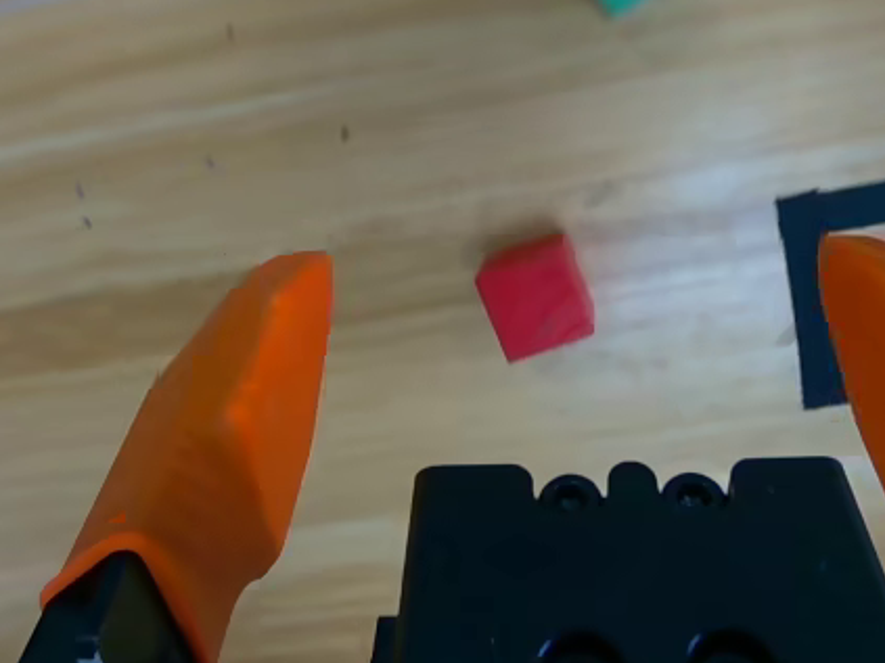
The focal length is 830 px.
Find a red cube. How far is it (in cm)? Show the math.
Position in the image: (534, 289)
Endpoints: (488, 313), (585, 281)
Apparent size = √((585 − 488)² + (313 − 281)²) = 102 px
Physical size ≈ 4.4 cm
Depth = focal length × physical size ÷ apparent size = 830 × 4.4 ÷ 102 = 35.8 cm
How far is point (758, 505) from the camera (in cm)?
7.6
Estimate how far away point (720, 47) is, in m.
0.36
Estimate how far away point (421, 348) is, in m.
0.40
